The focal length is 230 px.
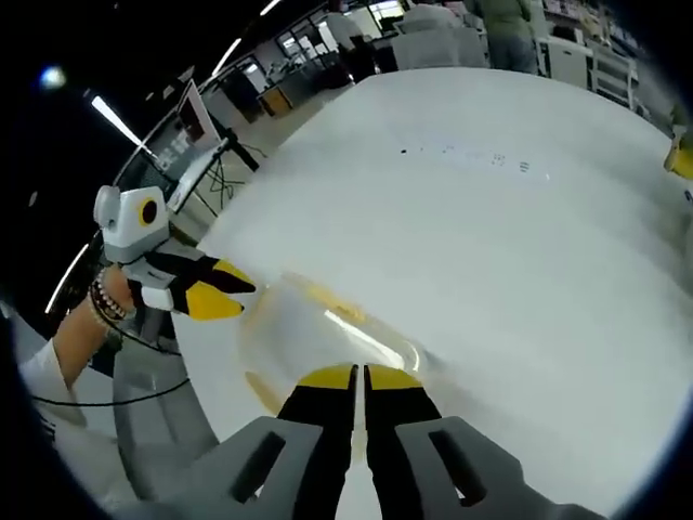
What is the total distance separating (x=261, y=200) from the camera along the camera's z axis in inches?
20.18

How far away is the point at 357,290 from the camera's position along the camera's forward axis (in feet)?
0.896

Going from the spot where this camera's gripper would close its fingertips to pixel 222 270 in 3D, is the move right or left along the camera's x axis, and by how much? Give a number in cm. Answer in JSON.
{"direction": "left", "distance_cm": 14.1}

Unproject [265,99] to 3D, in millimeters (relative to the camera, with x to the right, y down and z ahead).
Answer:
(-2014, -3677, 3880)

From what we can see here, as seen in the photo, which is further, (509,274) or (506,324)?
(509,274)

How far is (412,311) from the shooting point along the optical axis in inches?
9.15

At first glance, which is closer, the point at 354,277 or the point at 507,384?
the point at 507,384

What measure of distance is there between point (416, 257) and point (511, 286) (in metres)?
0.116

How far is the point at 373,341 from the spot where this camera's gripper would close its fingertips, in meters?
0.110

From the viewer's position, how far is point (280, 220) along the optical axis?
424 mm

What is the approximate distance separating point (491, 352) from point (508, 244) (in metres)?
0.122

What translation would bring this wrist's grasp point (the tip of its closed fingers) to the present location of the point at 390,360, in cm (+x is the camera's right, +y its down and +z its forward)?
(2.4, 4.3, 8.8)

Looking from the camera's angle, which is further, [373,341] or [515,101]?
[515,101]

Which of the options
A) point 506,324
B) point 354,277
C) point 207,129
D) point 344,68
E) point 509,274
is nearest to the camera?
point 506,324

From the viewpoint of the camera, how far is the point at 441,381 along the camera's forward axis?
0.184 m

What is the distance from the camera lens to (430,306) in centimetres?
22.6

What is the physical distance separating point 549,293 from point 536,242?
6.3 cm

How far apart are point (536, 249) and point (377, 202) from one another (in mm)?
232

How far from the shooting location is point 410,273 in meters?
0.255

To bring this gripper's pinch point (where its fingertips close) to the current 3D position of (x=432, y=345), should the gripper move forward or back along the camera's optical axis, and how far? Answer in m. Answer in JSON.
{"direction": "forward", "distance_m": 0.078}

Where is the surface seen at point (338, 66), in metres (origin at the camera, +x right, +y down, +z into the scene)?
(-0.364, -4.114, 3.478)

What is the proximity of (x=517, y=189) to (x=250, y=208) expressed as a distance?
556 mm

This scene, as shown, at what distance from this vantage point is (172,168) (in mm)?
3759

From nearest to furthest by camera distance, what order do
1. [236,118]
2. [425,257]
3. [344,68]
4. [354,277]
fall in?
[425,257], [354,277], [344,68], [236,118]

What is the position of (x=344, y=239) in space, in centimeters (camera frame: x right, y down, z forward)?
(-1.5, -3.3, 32.4)

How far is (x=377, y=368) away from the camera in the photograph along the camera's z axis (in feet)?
0.333

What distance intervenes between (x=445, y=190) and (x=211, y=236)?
1.970 ft
